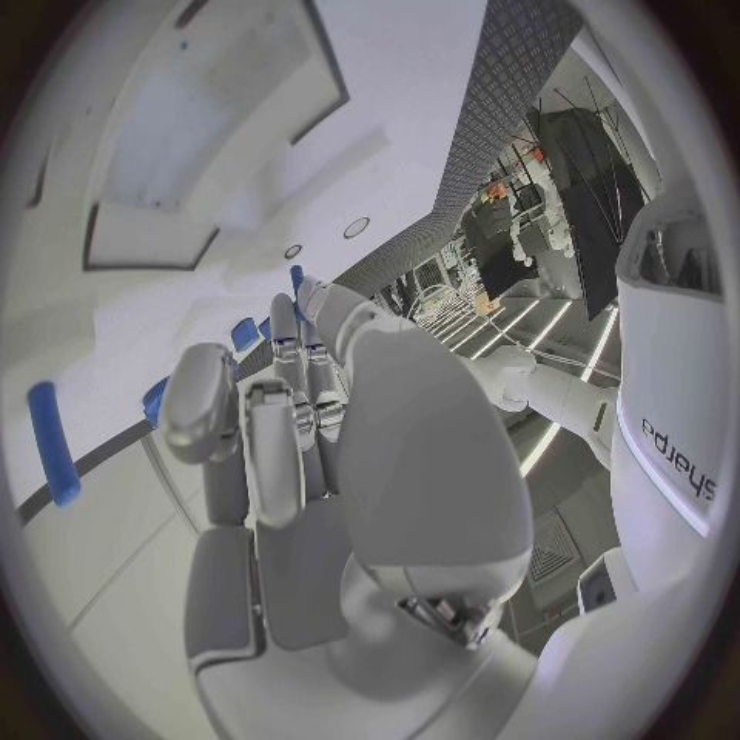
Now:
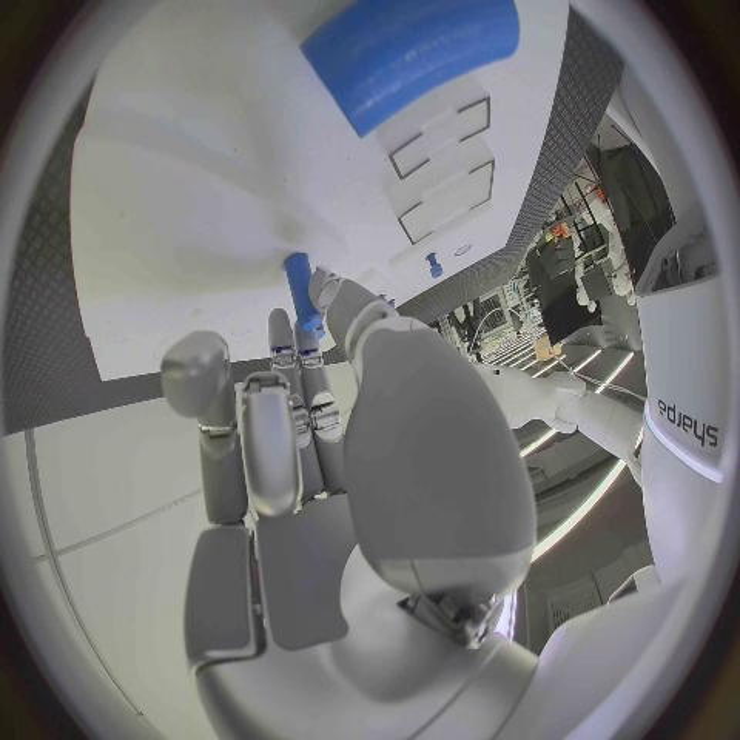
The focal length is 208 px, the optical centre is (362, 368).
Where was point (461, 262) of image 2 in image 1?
[367, 243]
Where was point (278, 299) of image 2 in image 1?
[89, 396]
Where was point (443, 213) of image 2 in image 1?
[223, 184]
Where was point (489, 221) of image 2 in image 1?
[396, 175]
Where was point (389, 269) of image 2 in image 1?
[229, 292]
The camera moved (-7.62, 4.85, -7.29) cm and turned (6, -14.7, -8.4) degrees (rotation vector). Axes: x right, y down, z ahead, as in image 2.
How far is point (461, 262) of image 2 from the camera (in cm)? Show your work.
In image 1: (367, 243)
Lens distortion: too large to triangulate
Depth by eye ~ 26.8 cm
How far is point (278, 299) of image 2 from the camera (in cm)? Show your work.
In image 1: (89, 396)
Lens distortion: too large to triangulate
Depth by eye ~ 17.5 cm
